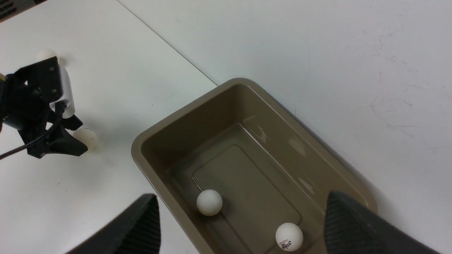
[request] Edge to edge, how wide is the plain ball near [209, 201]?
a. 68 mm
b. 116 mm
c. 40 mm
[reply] c
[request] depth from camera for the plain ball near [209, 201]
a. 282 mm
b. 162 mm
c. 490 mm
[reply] c
